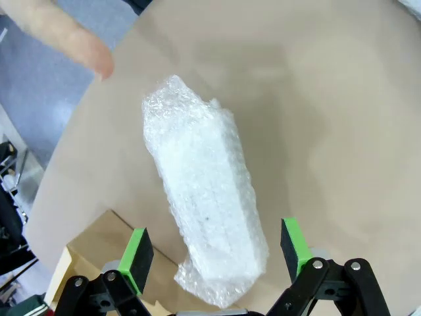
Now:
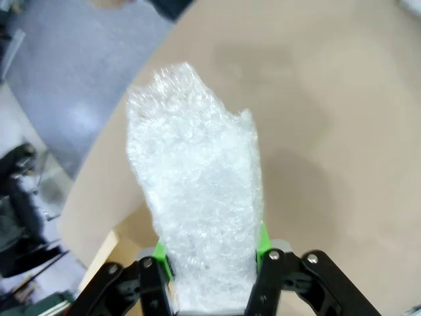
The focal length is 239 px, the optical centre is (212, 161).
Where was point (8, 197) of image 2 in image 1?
out of view
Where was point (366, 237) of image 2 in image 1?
[345, 257]
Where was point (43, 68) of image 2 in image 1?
[25, 65]
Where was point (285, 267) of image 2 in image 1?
on the gripper
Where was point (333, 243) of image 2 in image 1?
hidden
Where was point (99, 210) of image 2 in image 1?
[62, 220]
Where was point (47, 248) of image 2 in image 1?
[27, 249]
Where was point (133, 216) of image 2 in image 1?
[89, 232]
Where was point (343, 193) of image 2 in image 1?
[319, 211]
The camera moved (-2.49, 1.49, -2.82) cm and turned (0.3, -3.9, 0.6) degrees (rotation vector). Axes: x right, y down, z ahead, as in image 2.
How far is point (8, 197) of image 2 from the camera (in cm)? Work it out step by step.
Same point in image 1: out of view, so can't triangulate
Depth ≈ 131.0 cm
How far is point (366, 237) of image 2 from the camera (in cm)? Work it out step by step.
Same point in image 1: (345, 257)
Lens distortion: too large to triangulate
Depth ≈ 25.8 cm
